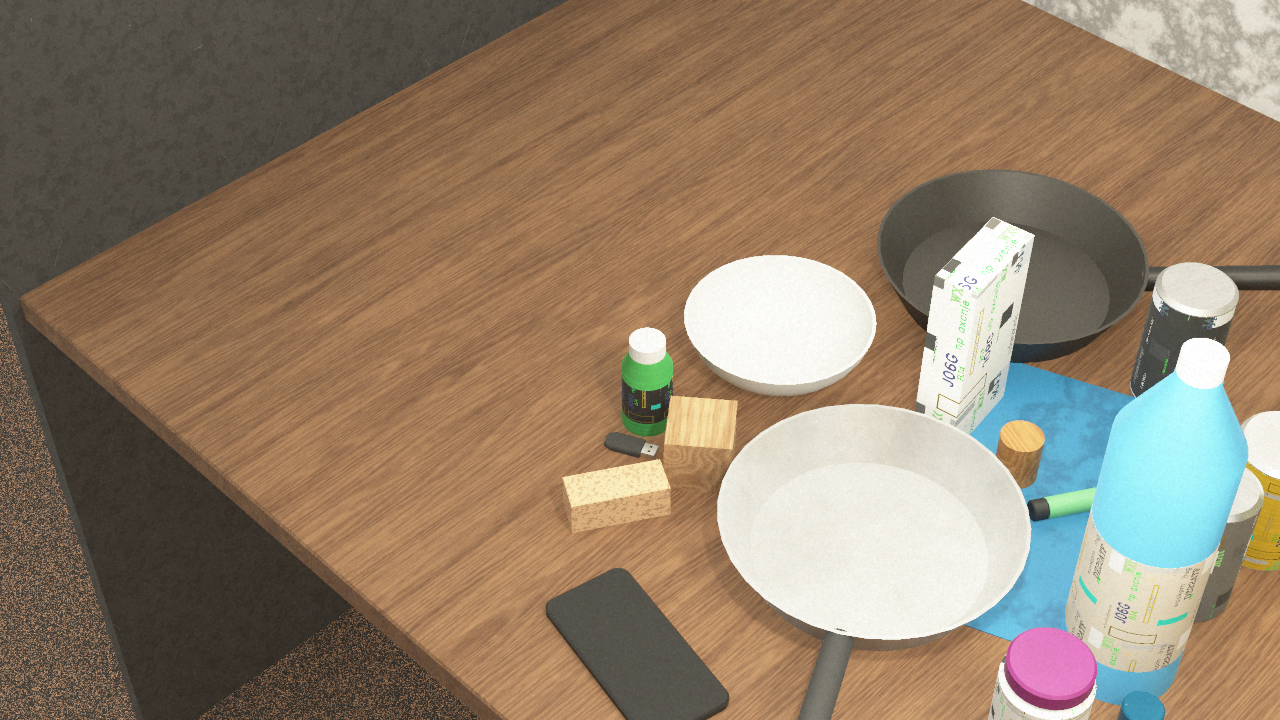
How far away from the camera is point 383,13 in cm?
180.9

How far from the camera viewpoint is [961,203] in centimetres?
171.4

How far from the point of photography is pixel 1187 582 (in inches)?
48.63

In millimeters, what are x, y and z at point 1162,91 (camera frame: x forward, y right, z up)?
(1881, 539, 277)

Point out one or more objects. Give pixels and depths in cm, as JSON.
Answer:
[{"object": "phone", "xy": [635, 651], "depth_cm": 135.4}, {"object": "plug", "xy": [630, 445], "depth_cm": 150.6}]

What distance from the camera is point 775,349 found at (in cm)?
159.6

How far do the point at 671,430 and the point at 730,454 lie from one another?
51 mm

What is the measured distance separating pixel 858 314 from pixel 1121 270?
0.834 ft

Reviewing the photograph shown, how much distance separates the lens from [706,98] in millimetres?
1873

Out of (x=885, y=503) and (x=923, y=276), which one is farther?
(x=923, y=276)

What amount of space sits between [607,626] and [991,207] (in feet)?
1.982

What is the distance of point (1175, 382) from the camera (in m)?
1.157

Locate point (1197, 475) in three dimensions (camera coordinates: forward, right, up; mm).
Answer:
(1164, 356, -74)

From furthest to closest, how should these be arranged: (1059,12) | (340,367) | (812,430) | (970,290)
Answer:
(1059,12)
(340,367)
(812,430)
(970,290)

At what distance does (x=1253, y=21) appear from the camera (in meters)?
1.806

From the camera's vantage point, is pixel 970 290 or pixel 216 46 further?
pixel 216 46

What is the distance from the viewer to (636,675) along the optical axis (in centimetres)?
133.8

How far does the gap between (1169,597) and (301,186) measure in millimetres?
927
